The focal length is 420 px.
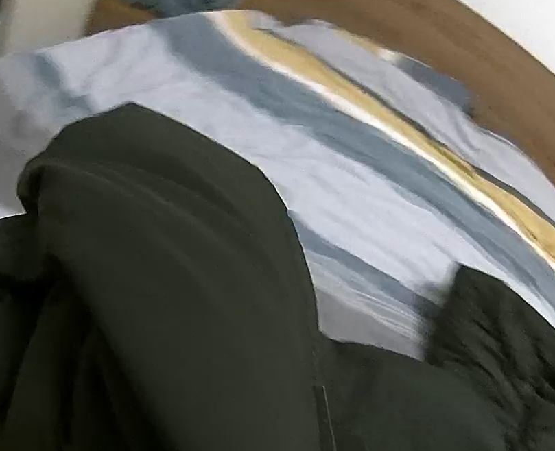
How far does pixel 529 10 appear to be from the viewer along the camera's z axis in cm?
124.0

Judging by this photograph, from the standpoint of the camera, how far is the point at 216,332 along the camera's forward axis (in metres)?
0.066

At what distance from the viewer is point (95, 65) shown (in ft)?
2.041

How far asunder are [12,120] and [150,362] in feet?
1.681

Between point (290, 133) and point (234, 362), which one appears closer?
point (234, 362)

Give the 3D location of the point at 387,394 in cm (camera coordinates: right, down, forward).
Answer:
(9.4, 14.1, 32.6)

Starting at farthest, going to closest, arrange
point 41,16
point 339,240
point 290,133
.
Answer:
point 41,16, point 290,133, point 339,240

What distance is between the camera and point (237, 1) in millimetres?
1536

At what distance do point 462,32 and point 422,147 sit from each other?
62.0cm

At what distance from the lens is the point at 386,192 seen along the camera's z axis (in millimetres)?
787

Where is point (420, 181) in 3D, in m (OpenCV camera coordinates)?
(0.324, -0.106, 0.922)

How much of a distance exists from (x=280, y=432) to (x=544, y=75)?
1.722 m

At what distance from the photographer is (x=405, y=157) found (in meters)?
1.006

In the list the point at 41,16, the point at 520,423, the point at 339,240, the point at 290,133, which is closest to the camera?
the point at 520,423

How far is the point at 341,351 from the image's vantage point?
36.1cm

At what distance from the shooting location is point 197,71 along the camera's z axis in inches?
32.03

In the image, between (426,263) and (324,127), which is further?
(324,127)

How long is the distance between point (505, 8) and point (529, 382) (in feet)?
4.744

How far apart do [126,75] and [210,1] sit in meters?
0.934

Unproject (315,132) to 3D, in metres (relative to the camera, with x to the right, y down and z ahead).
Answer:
(0.076, -0.191, 0.844)

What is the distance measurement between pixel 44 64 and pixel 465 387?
717 mm

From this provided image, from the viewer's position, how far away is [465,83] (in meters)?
1.430

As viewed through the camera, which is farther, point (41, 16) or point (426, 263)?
point (41, 16)
